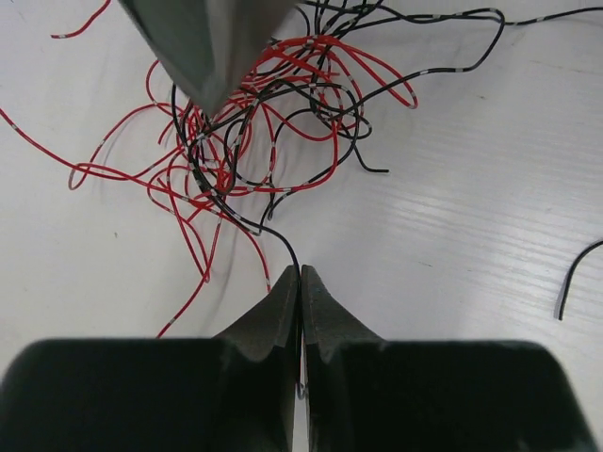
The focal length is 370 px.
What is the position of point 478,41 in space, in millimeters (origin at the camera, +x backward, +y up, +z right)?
(-165, 89, 88)

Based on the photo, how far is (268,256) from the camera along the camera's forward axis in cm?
19.0

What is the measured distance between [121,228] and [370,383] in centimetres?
21.3

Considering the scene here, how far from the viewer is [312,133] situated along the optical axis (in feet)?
0.607

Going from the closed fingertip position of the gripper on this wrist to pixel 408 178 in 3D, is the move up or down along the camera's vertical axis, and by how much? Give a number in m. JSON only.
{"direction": "up", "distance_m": 0.044}

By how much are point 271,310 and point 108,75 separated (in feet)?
0.655

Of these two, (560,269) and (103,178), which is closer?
(560,269)

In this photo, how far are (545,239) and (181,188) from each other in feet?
0.588

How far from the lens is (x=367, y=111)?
17.8 cm

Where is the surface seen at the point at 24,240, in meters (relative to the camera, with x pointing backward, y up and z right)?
(-0.238, -0.003, -0.166)

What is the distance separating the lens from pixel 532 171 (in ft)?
0.517

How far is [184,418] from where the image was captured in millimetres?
30

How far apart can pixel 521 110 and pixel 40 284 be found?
281mm

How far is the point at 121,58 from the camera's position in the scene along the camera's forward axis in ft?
0.727

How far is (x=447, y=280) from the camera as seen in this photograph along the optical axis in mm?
166

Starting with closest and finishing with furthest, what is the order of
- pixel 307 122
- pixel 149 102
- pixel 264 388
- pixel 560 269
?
1. pixel 264 388
2. pixel 560 269
3. pixel 307 122
4. pixel 149 102

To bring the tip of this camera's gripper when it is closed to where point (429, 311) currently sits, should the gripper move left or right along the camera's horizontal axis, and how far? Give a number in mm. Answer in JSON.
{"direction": "right", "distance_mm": 66}

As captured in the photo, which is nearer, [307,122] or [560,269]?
[560,269]

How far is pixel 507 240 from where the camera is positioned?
0.524ft

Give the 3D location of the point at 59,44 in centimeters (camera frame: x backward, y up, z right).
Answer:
(-23.7, 12.1, -14.3)

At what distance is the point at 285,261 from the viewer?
0.187 m

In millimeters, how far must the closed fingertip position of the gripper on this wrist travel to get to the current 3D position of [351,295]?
44

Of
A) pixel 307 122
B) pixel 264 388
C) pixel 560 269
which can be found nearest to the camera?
pixel 264 388

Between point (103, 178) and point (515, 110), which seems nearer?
point (515, 110)

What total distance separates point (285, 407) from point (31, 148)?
0.839 feet

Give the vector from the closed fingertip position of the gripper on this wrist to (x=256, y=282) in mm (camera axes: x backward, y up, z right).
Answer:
(-42, -7, -14)

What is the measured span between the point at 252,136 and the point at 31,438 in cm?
17.7
